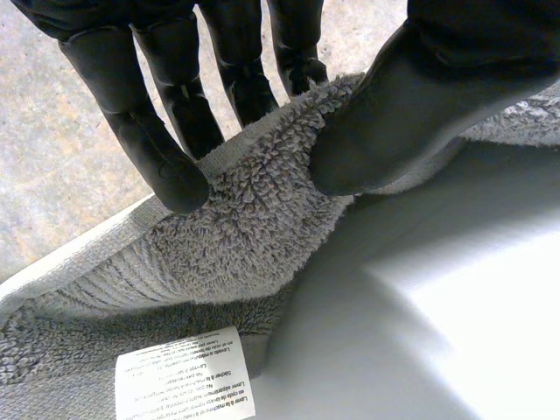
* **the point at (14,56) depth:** 21.0 in
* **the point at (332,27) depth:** 27.6 in
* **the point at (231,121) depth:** 26.7 in
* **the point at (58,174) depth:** 23.4 in
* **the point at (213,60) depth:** 25.2 in
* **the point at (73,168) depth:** 23.6 in
